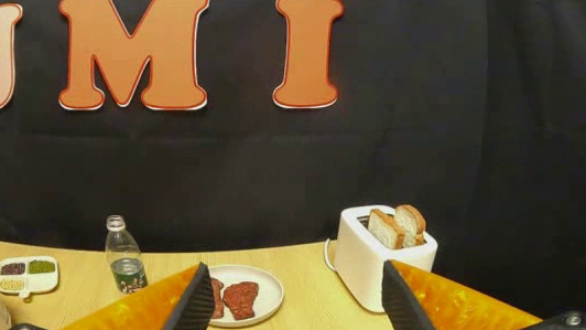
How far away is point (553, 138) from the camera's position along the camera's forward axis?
74.8 centimetres

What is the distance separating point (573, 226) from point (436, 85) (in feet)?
1.984

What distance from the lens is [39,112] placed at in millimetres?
714

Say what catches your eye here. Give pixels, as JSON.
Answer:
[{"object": "toaster", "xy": [378, 255]}]

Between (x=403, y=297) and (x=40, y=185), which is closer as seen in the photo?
(x=403, y=297)

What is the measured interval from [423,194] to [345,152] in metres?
0.321

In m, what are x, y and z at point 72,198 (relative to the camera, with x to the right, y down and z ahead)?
(-0.578, 0.122, 0.808)

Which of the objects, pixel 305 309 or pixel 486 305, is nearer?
pixel 486 305

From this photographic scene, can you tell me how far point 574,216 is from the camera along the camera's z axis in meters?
0.688

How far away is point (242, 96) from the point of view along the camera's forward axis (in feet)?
2.724

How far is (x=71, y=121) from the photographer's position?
2.442ft

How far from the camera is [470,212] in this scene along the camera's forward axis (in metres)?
1.064

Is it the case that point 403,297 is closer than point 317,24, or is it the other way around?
point 403,297

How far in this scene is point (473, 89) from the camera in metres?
0.979

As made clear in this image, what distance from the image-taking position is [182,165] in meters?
0.851

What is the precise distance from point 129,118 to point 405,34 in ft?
2.511

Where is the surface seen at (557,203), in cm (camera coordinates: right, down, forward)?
(68.8, 14.8, 74.0)

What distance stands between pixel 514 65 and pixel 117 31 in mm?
1064
